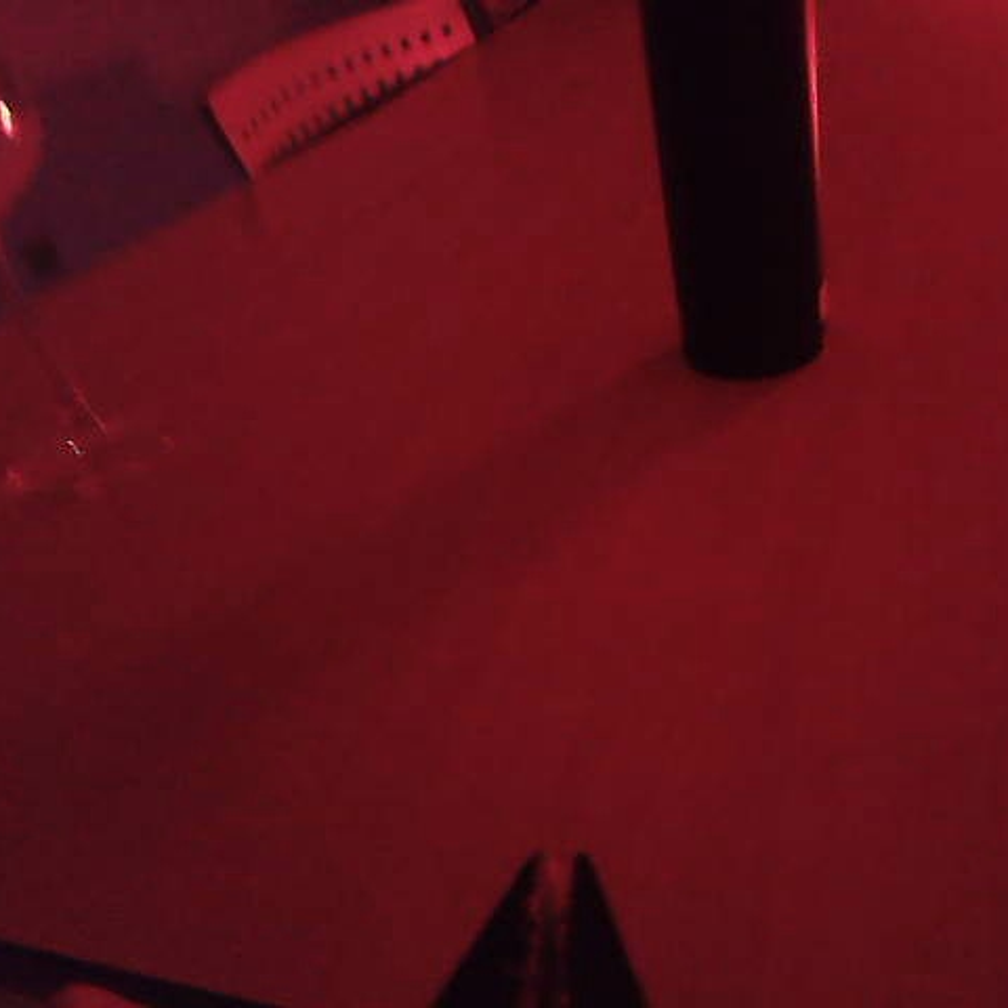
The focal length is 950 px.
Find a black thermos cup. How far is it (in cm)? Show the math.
Position in the image: (727, 61)
Opposite edges: (664, 190), (815, 185)
Apparent size = √((815 - 664)² + (190 - 185)²) = 151 px
Actual size ≈ 5.9 cm
Depth = focal length · actual size / apparent size = 950 · 5.9 / 151 = 37.1 cm
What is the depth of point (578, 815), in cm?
24.0
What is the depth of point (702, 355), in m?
0.408
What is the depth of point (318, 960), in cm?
22.2
